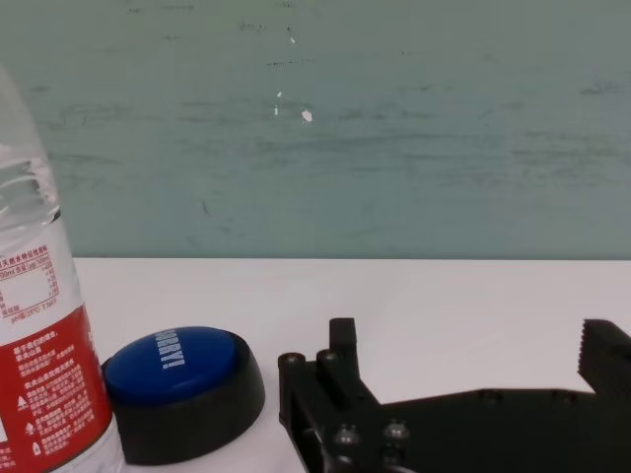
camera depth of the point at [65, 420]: 23 centimeters.
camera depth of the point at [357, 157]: 48 centimeters.
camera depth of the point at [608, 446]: 11 centimeters.
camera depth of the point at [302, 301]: 44 centimeters.
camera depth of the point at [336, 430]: 11 centimeters.
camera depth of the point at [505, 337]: 36 centimeters.
